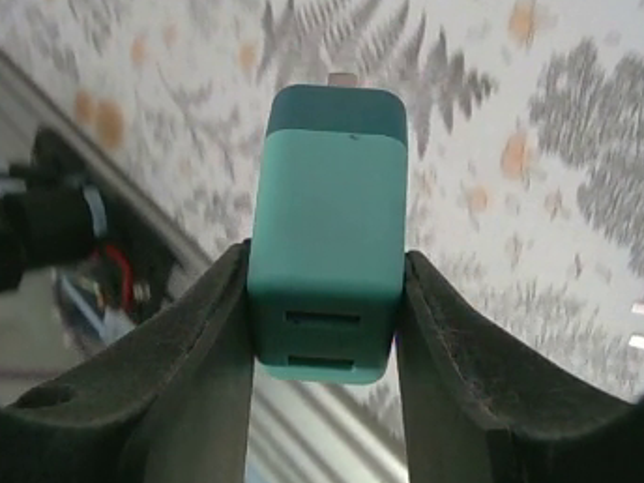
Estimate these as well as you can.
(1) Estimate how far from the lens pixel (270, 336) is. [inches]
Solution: 5.2 inches
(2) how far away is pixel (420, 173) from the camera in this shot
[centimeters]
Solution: 35.5 centimeters
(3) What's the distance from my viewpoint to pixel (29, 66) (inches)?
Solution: 24.6 inches
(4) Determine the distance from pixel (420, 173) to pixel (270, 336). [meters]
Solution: 0.235 meters
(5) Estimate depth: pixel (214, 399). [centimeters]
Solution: 10.1 centimeters
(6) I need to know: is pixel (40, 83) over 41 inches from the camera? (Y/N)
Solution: N
